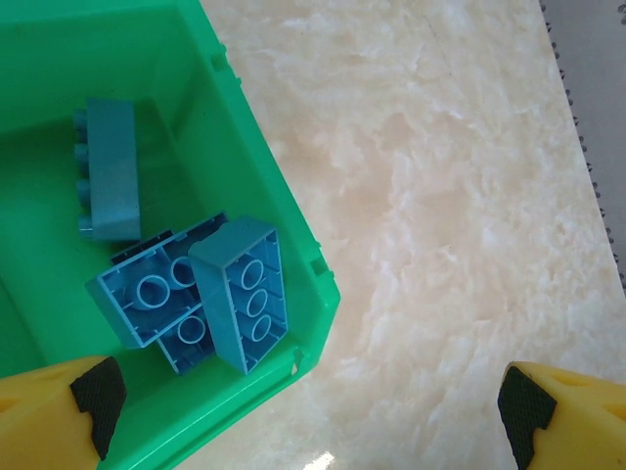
Q1. The blue block at (236,263) — how wide is it in reality, in centimetres? No need to be exact. Leave out the unit.
A1. 3

Q2. How much distance separates the camera from the blue block at (236,263), in centimetres? No need to be exact. Leave out the unit.
A2. 15

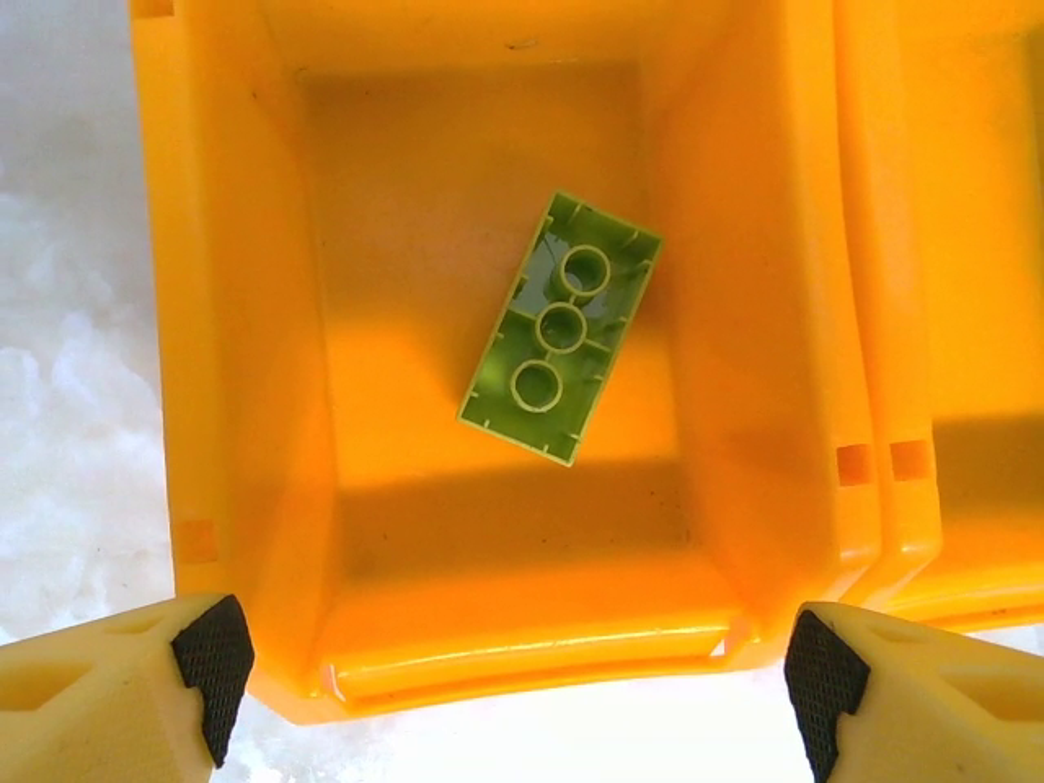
Q3. The long lime green brick — how wide is it in reality, in centimetres? No need to be exact. Leave out the unit.
A3. 3

Q4. How much distance separates the camera from the long lime green brick, in centimetres? No need to be exact. Leave out the unit.
A4. 17

